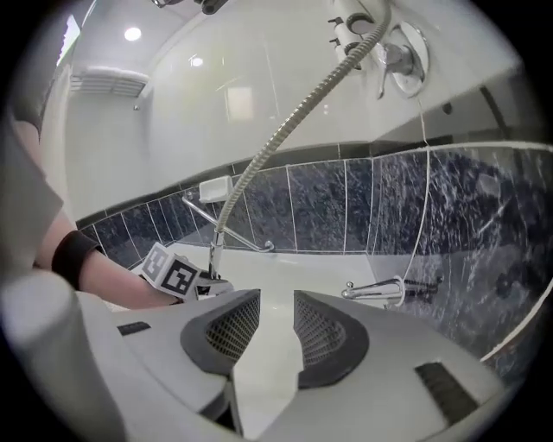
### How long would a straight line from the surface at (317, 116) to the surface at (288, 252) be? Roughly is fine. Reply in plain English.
Going straight from the surface at (317, 116) to the surface at (288, 252) covers 62 centimetres.

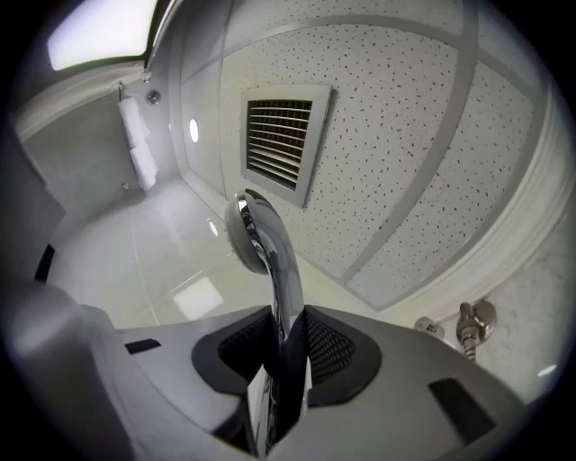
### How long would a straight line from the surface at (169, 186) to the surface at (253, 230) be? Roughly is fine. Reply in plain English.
Going straight from the surface at (169, 186) to the surface at (253, 230) covers 107 centimetres.

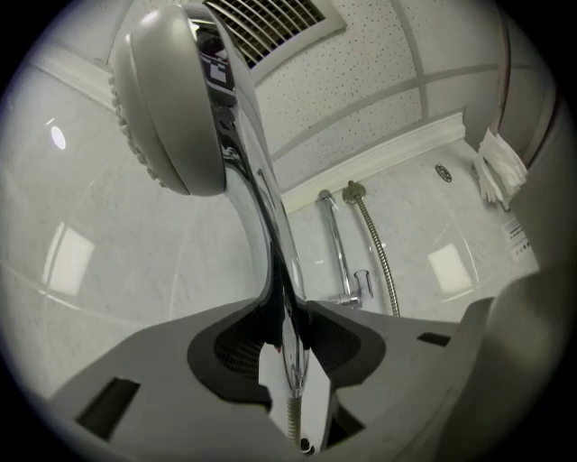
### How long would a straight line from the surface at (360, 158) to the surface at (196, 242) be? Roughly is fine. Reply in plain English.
Going straight from the surface at (360, 158) to the surface at (196, 242) covers 53 centimetres.

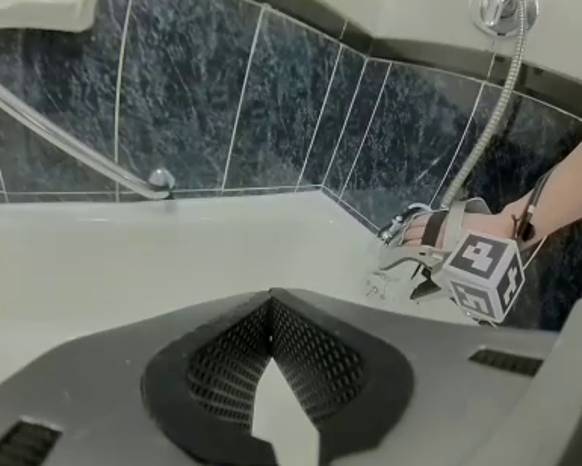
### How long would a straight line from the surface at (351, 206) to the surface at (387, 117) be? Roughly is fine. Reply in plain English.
Going straight from the surface at (351, 206) to the surface at (387, 117) covers 26 centimetres.

